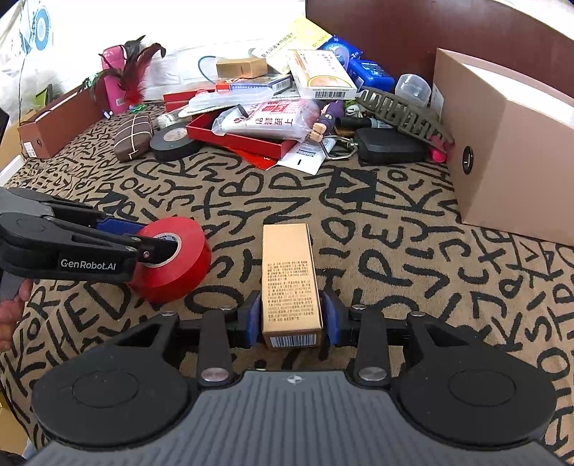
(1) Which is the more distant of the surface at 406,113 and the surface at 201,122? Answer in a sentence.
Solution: The surface at 201,122 is more distant.
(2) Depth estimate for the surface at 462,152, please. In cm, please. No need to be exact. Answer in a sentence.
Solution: The camera is 22 cm from the surface at 462,152.
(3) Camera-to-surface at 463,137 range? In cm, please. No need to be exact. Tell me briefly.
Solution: 21 cm.
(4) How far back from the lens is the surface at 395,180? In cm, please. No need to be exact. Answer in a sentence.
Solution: The surface at 395,180 sits about 26 cm away.
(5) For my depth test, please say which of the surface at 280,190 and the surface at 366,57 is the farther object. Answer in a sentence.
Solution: The more distant is the surface at 366,57.
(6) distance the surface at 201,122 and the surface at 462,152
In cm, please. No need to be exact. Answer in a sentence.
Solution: My estimate is 32 cm.
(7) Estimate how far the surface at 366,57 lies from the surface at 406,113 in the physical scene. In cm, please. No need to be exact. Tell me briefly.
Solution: Approximately 20 cm.
